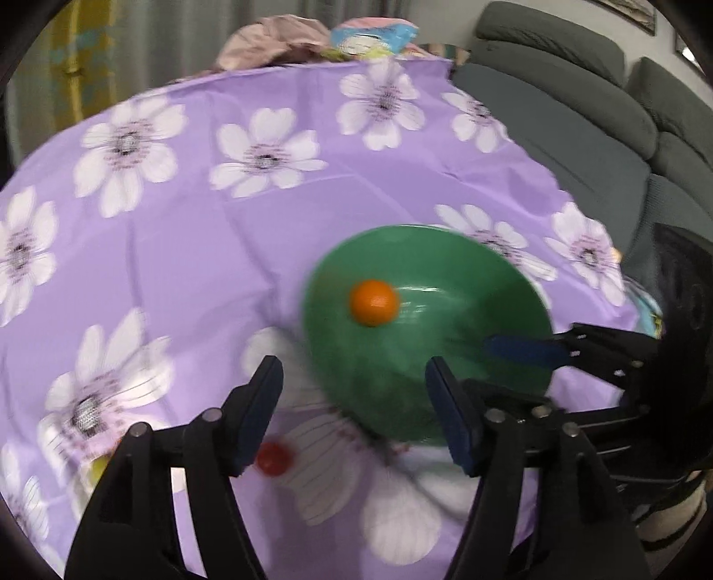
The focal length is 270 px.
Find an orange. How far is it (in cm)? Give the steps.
Position in the image: (374, 303)
Edges: (350, 303), (399, 303)
Apparent size = 399 − 350 = 49 px
True size ≈ 4.7 cm
Depth = focal length × true size / apparent size = 270 × 4.7 / 49 = 25.9 cm
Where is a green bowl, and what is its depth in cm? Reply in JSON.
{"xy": [461, 295], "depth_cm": 28.4}
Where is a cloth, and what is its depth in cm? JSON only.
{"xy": [169, 230], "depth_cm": 34.0}
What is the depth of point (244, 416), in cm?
7.2
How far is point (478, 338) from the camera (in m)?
0.26
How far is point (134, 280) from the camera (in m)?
0.27
